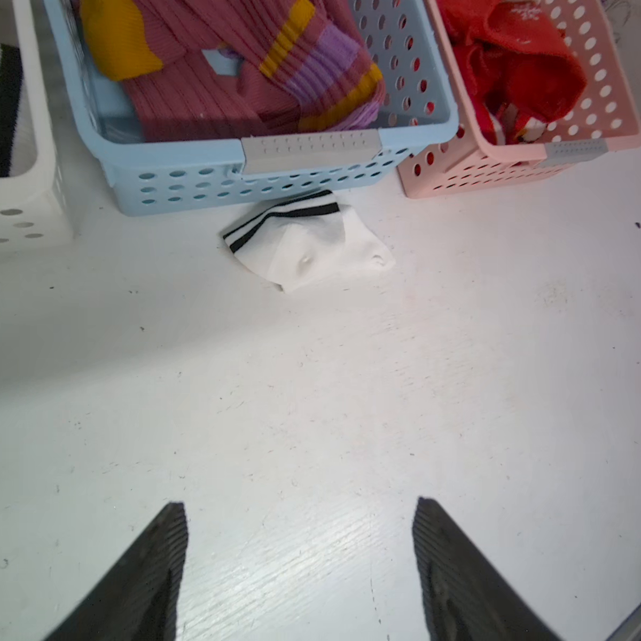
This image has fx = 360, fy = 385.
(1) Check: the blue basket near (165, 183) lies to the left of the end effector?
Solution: Yes.
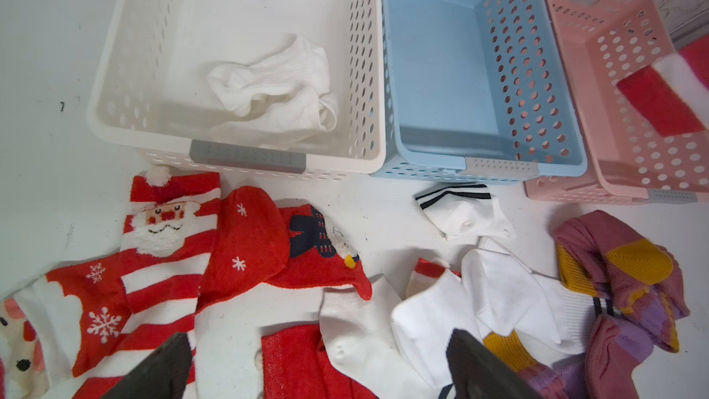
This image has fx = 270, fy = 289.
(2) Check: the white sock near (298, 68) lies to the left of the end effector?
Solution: Yes.
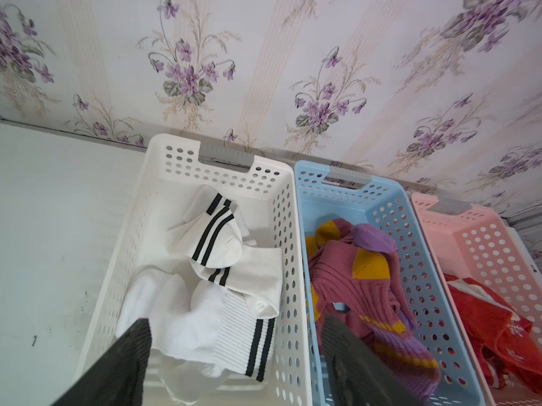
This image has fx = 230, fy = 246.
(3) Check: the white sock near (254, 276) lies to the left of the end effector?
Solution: No.
